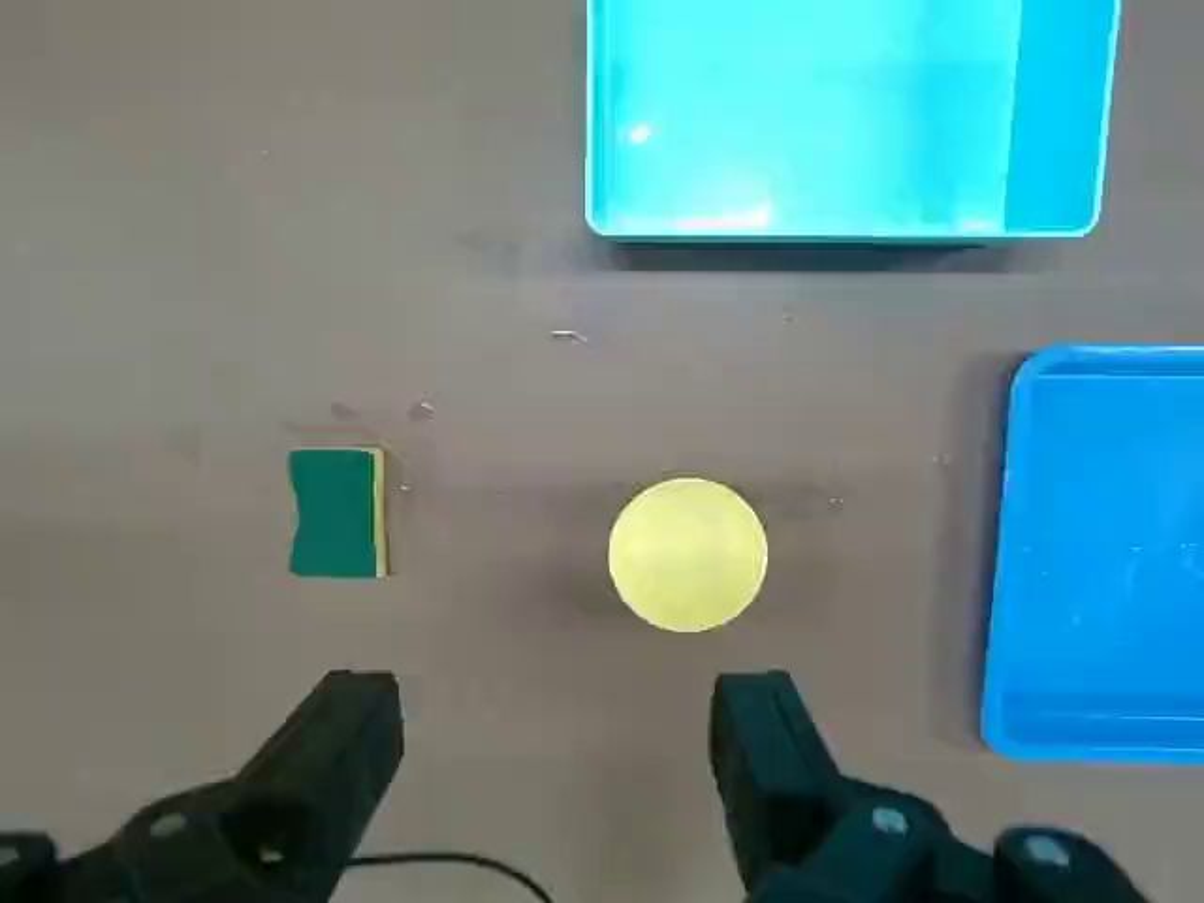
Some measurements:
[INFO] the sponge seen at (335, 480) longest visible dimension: 10.7 cm
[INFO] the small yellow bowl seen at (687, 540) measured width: 11.7 cm
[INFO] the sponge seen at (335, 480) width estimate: 7.0 cm
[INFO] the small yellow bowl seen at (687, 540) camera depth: 55.2 cm
